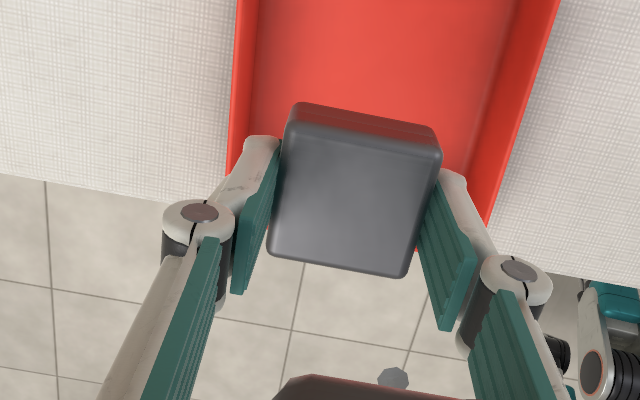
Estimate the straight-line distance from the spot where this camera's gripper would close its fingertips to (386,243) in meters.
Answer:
0.02

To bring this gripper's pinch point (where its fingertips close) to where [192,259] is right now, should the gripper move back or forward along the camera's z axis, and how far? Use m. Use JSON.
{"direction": "back", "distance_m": 0.060}

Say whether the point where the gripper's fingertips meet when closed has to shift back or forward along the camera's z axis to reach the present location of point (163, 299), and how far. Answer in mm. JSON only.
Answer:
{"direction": "back", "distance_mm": 65}

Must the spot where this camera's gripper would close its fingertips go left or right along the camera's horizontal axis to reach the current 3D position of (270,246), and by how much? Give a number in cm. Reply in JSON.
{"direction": "left", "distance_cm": 2.6}

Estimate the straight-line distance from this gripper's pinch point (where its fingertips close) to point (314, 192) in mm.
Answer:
13

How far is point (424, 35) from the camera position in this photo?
0.29 meters

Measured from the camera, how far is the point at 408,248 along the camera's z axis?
0.18 m

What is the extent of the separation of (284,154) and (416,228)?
49 millimetres

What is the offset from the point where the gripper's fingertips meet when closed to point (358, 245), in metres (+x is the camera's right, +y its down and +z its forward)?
(0.003, 0.012, 0.004)

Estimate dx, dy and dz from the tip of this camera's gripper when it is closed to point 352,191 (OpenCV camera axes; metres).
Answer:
(0.001, -0.005, -0.004)

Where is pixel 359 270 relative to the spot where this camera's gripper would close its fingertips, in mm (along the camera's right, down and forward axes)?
(4, 21, 9)

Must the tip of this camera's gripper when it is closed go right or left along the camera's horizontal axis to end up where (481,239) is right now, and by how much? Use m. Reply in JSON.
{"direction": "right", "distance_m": 0.033}

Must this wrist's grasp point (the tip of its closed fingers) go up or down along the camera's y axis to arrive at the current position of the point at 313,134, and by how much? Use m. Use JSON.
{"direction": "up", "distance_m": 0.022}

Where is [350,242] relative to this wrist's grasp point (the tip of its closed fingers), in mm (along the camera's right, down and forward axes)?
(0, 11, 4)

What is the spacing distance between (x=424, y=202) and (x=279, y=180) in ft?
0.15

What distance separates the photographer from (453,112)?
308 millimetres

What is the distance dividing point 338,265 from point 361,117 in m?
0.05

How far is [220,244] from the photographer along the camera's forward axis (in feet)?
0.41

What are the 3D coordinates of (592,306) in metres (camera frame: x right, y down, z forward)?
(0.407, 0.159, 0.800)

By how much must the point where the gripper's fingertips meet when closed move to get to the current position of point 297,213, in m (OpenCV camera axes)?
(-0.017, 0.002, 0.000)
